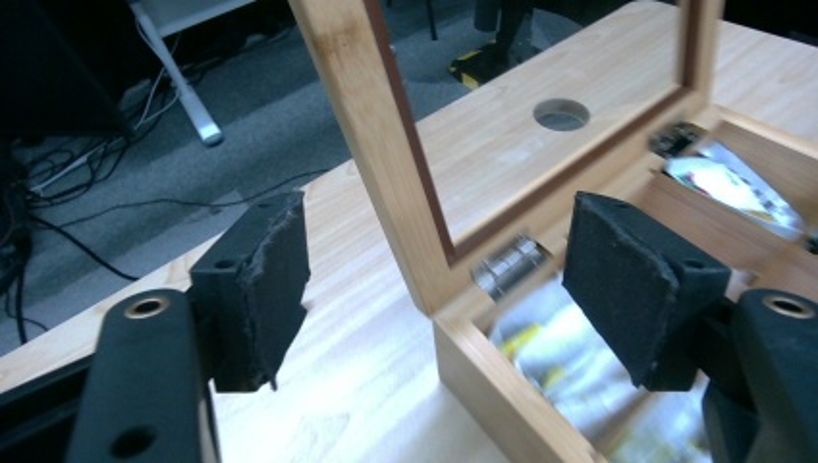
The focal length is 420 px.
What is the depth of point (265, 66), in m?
1.823
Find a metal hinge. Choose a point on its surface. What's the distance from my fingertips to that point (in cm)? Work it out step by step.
Where the fingertips would meet: at (446, 239), depth ≈ 11.2 cm
Metal hinge: at (512, 263), depth ≈ 20.1 cm
Ahead = object depth − fingertip depth = 20.1 − 11.2 = 8.9 cm
Right of the fingertips ≈ 4.0 cm
Down from the fingertips ≈ 1.3 cm
Straight-line distance = √(ahead² + right² + down²) = √(8.9² + 4.0² + 1.3²) = 9.8 cm
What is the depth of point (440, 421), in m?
0.229
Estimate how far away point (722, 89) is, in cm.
38.3
